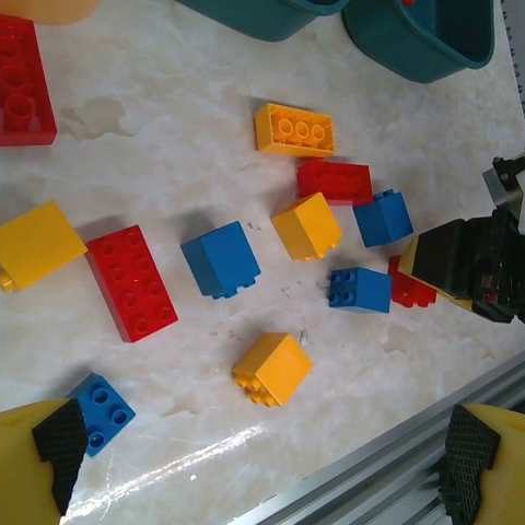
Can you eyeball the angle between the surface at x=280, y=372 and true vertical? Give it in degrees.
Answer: 89 deg
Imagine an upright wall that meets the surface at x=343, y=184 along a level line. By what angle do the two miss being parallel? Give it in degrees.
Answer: 86 deg
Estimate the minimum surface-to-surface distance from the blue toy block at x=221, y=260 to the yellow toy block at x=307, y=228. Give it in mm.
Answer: 46mm
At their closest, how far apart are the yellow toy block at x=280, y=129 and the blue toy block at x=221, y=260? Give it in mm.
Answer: 74mm
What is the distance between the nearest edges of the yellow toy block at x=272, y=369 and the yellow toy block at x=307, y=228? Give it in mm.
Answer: 61mm
